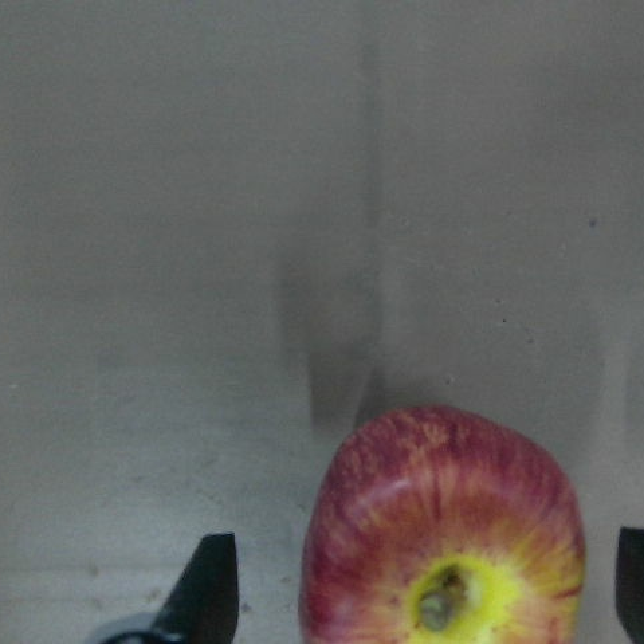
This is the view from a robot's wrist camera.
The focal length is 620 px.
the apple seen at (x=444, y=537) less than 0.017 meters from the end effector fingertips nope
